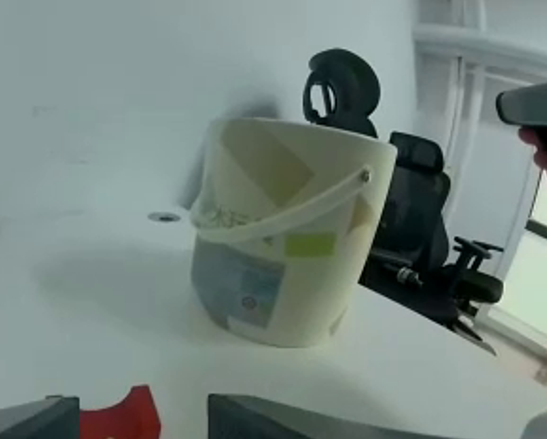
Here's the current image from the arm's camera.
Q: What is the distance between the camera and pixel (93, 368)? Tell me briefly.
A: 15.7 centimetres, roughly.
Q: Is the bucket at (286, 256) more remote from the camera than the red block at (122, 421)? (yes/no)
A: Yes
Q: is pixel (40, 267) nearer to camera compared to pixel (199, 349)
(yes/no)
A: No
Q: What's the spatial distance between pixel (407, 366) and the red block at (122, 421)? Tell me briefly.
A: Roughly 26.9 centimetres in a straight line.
